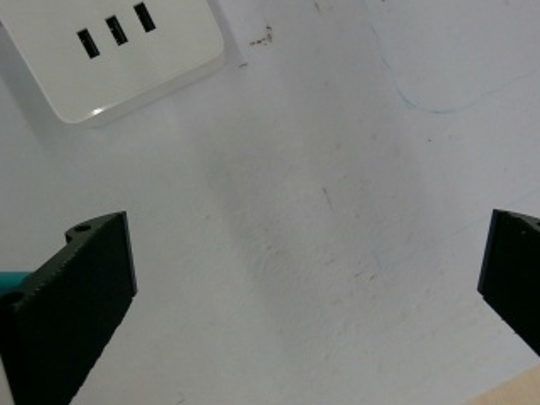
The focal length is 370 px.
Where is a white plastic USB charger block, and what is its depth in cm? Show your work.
Position in the image: (113, 53)
Edge pixels: (26, 63), (221, 63)
Apparent size = 221 − 26 = 195 px
True size ≈ 8.7 cm
Depth = focal length × true size ÷ apparent size = 370 × 8.7 ÷ 195 = 16.5 cm
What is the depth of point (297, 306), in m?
0.228
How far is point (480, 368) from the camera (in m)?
0.252
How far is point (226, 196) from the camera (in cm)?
21.1
